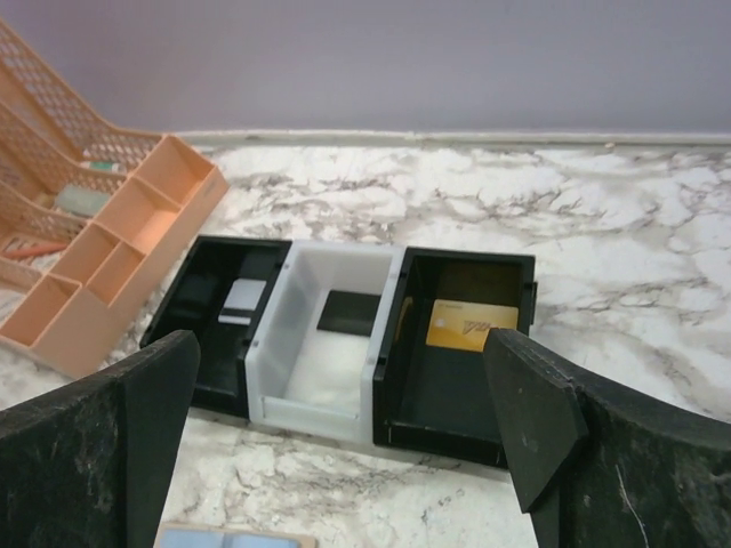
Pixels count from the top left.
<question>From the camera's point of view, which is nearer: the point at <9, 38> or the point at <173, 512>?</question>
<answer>point at <173, 512></answer>
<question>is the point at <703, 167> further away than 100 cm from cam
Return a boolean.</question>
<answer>false</answer>
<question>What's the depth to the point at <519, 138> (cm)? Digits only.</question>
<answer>64.7</answer>
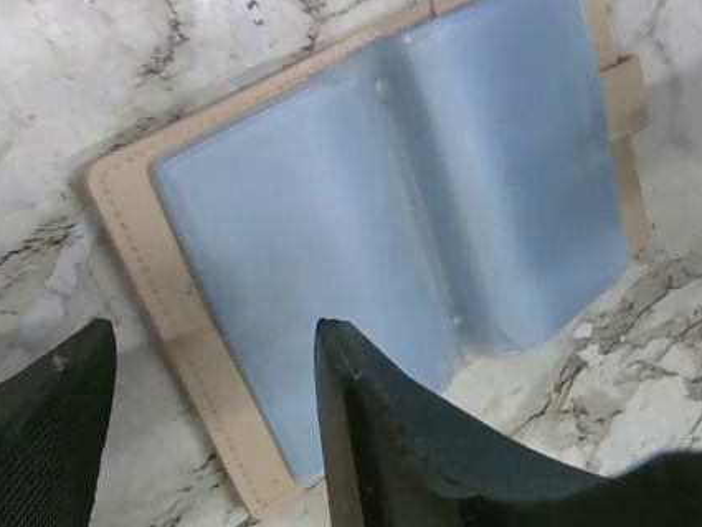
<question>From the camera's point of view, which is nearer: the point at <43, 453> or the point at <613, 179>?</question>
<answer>point at <43, 453></answer>
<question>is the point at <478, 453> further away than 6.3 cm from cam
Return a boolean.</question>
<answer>true</answer>
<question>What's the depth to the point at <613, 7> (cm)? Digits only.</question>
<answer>23.0</answer>
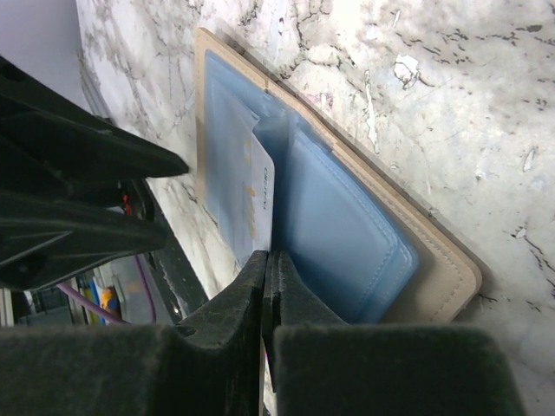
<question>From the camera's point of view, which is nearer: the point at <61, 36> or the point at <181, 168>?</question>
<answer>point at <181, 168></answer>
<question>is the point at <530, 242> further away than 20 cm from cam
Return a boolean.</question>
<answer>false</answer>
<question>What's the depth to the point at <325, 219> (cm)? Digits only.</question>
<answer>12.4</answer>
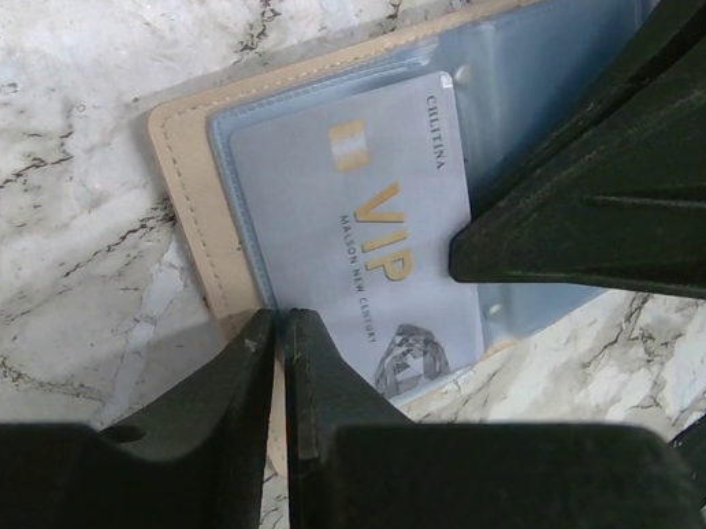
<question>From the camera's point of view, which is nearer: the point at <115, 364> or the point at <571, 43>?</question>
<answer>point at <115, 364></answer>
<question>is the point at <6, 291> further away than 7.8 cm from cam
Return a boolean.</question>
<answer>true</answer>
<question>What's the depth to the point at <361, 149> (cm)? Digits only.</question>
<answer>14.5</answer>
